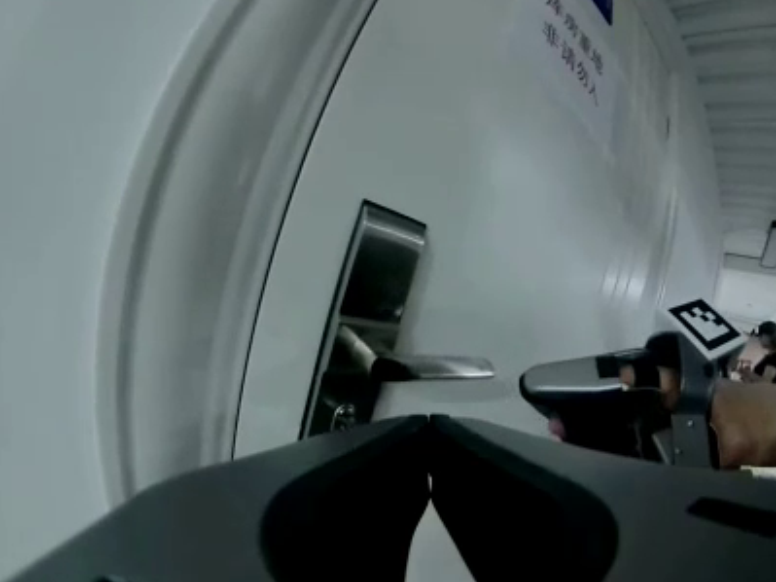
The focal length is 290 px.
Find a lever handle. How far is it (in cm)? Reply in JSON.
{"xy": [384, 366], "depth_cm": 22.6}
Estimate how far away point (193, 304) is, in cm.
17.7
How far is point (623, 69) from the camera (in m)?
0.51
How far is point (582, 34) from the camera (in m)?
0.41
